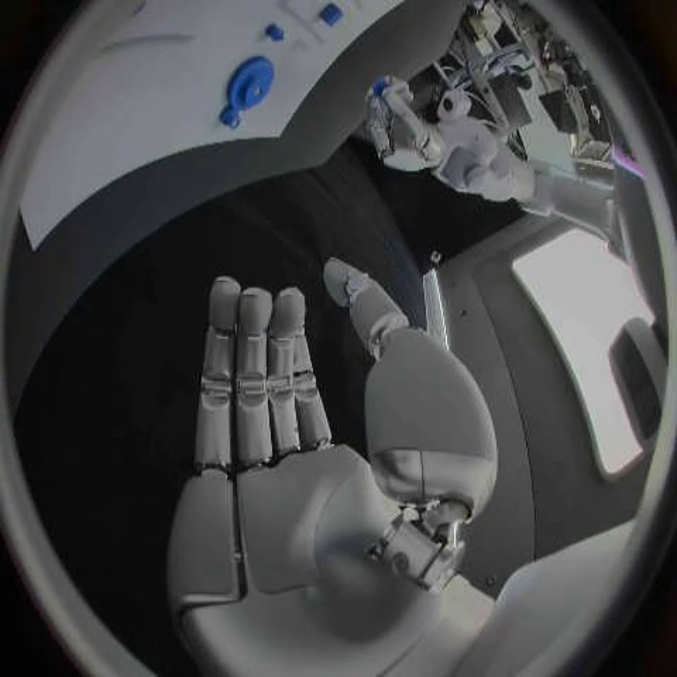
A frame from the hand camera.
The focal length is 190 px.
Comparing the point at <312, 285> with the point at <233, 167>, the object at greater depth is the point at <312, 285>.
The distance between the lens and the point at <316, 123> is 0.332 meters.
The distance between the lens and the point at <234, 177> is 0.288 meters.
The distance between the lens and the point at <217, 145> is 0.185 meters.
